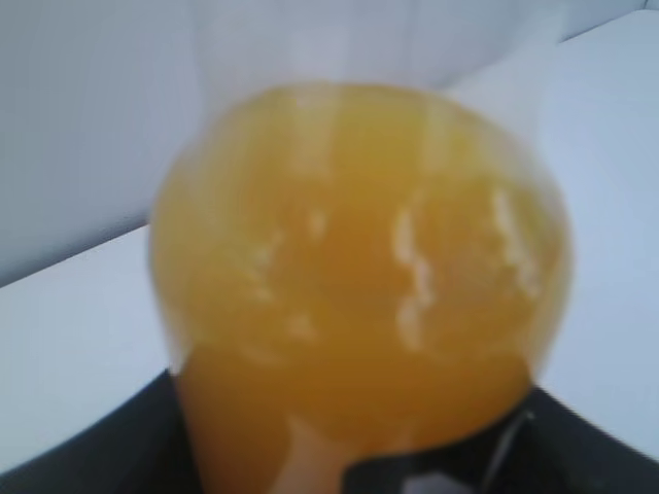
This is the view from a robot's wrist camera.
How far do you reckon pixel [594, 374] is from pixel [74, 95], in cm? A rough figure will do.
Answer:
About 24 centimeters apart.
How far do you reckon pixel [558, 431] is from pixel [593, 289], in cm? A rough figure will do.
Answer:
About 19 centimeters apart.
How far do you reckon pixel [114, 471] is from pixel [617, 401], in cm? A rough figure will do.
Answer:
About 19 centimeters apart.
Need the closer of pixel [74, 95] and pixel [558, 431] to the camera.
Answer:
Pixel [558, 431] is closest.
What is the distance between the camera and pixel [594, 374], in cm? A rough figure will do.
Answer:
That's 21 centimeters.
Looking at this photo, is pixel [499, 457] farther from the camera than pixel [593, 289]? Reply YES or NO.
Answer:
NO
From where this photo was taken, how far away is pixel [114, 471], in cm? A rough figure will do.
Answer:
Looks like 7 centimeters.
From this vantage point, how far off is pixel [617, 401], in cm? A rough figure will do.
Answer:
Estimated at 20 centimeters.
